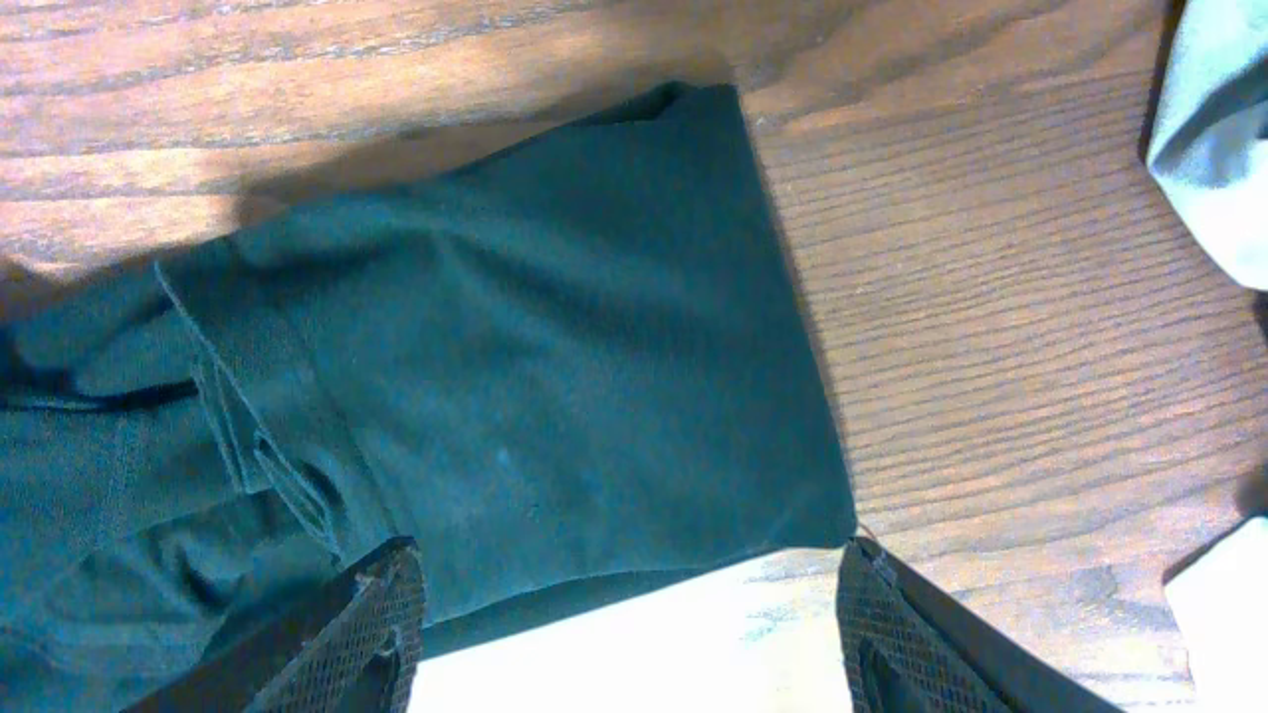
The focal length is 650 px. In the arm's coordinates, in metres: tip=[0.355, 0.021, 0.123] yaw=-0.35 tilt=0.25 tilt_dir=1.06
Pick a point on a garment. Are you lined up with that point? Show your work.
Garment: pixel (478, 363)
Going straight down, the gripper lands at: (614, 387)
Gap right in the picture ≈ -0.046 m
Gap up in the picture ≈ 0.008 m
Picture right, in the arm's axes = (cos(yaw), sin(yaw)) = (cos(-0.35), sin(-0.35)) = (0.939, -0.343)
Picture up, in the arm's axes = (-sin(yaw), cos(yaw)) = (0.343, 0.939)
Move = gap right × picture right + gap up × picture up = -0.046 × (0.939, -0.343) + 0.008 × (0.343, 0.939) = (-0.040, 0.023) m
New position = tip + move = (0.355, 0.021) + (-0.040, 0.023) = (0.315, 0.044) m
Length of the move = √((-0.040)² + 0.023²) = 0.046 m
Lined up (within 0.02 m)? 0.046 ≥ 0.02, so no
